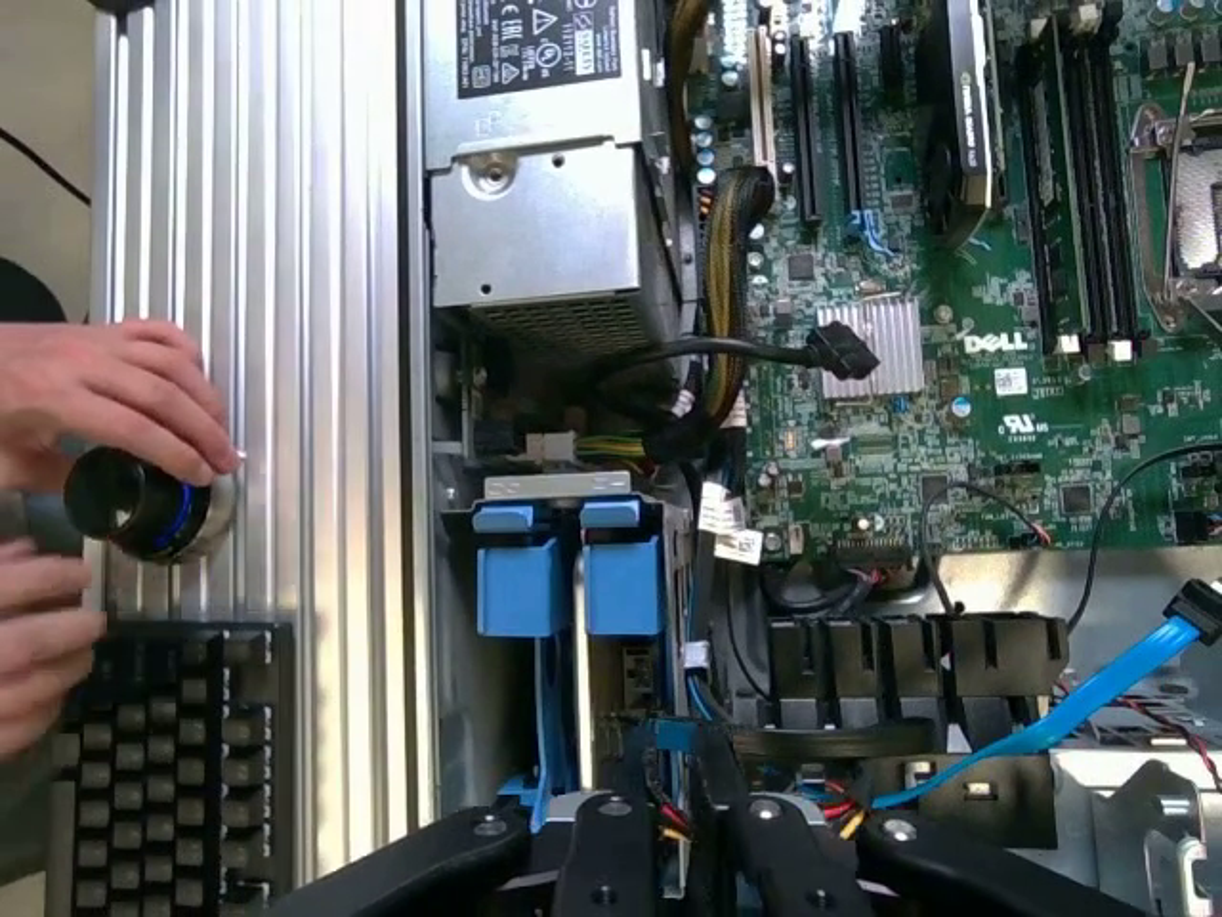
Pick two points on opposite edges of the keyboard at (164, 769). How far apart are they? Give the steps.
Physical size ~ 12.2 cm
Endpoints: (55, 768), (290, 771)
Size in pixels = sqrt((290 - 55)**2 + (771 - 768)**2) = 235 px
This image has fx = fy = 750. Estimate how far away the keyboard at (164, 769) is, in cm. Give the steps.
Depth = focal length * physical size / size in pixels = 750 * 12.2 / 235 = 38.9 cm
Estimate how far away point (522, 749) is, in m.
0.298
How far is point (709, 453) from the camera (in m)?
0.308
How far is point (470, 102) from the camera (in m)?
0.226
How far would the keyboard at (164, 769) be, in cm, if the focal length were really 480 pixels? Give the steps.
Depth = focal length * physical size / size in pixels = 480 * 12.2 / 235 = 24.9 cm
